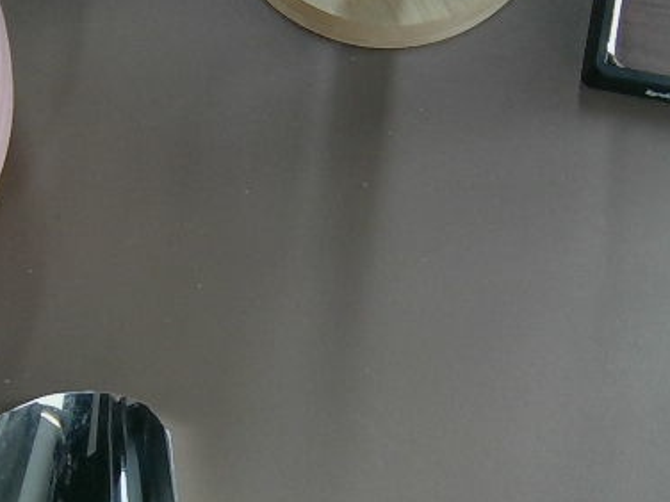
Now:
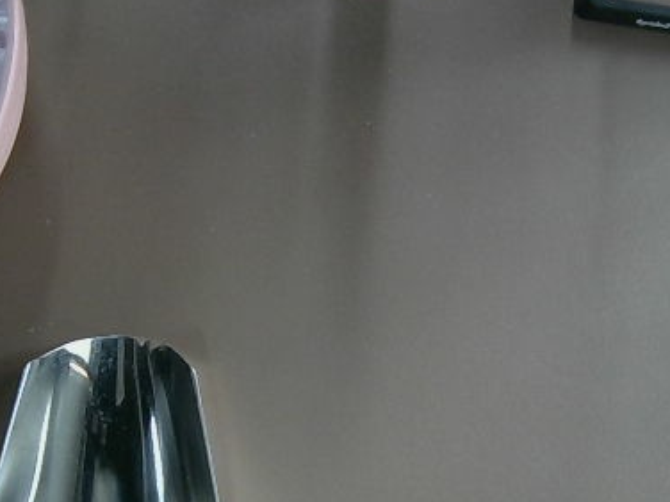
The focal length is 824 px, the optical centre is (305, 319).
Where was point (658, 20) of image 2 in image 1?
[669, 92]
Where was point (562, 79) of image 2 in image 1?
[567, 147]
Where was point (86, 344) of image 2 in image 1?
[60, 398]
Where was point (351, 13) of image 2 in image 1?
[353, 72]
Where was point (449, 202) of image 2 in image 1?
[446, 268]
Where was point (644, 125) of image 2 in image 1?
[652, 198]
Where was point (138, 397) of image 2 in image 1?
[109, 456]
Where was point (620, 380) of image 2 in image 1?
[621, 463]
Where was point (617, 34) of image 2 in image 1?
[626, 104]
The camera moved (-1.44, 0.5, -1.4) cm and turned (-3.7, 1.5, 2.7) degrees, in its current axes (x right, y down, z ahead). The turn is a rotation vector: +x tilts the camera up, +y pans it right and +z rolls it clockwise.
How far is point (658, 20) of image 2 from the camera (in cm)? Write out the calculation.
Match in image 1: (669, 92)
Lens distortion: small
With the camera's turn undone = (669, 92) rotated by (3.7, -1.5, -2.7) degrees = (638, 20)
Disparity in x = 638 - 658 = -20 px
Pixels from centre = 638 - 305 = 333 px
Depth = (focal length * move right - pixels from centre * move ahead) / disparity = (824 * (-1.44) - 333 * (-1.4)) / (-20) = (-1186.56 - (-466.2)) / (-20) = -720.36 / (-20) = 36.0 cm
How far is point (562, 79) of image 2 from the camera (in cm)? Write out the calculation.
Match in image 1: (567, 147)
Lens distortion: small
With the camera's turn undone = (567, 147) rotated by (3.7, -1.5, -2.7) degrees = (538, 80)
Disparity in x = 538 - 562 = -24 px
Pixels from centre = 538 - 305 = 233 px
Depth = (focal length * move right - pixels from centre * move ahead) / disparity = (824 * (-1.44) - 233 * (-1.4)) / (-24) = (-1186.56 - (-326.2)) / (-24) = -860.36 / (-24) = 35.8 cm
